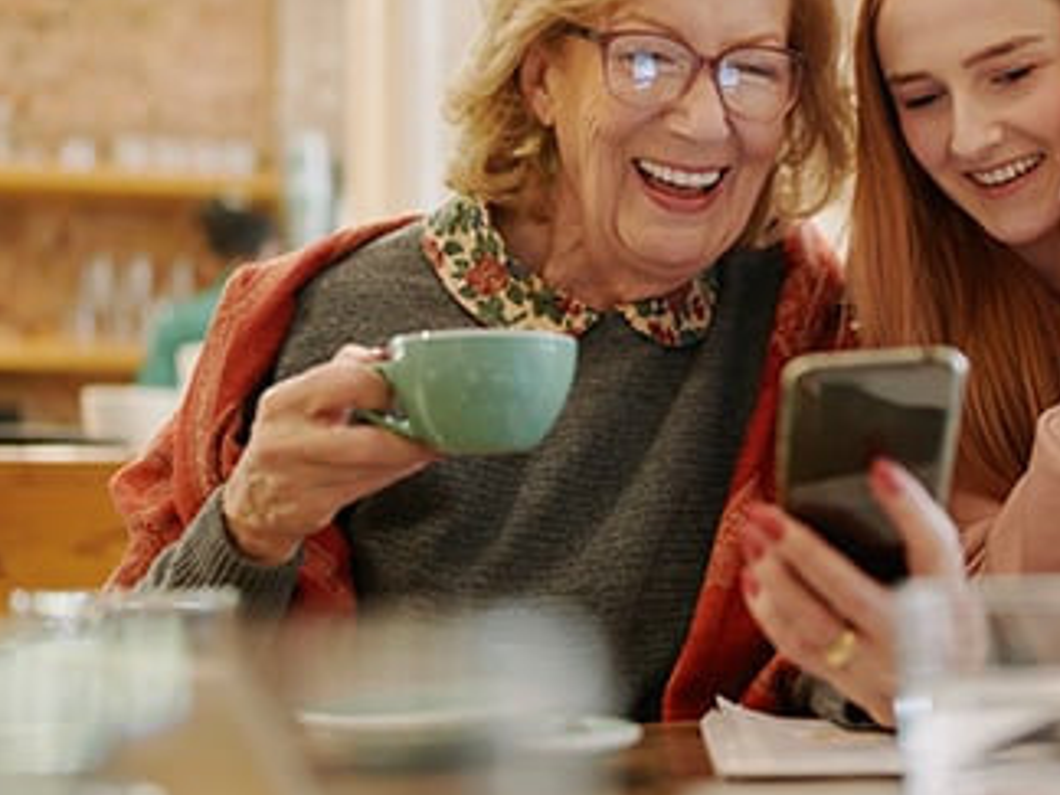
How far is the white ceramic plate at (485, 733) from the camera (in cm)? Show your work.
Opposite edges: (301, 731), (640, 731)
Real span ≈ 16.3 cm
Span in pixels = 640 - 301 = 339 px
Focal length ≈ 1780 px
Depth = focal length × real span / span in pixels = 1780 × 16.3 / 339 = 85.6 cm
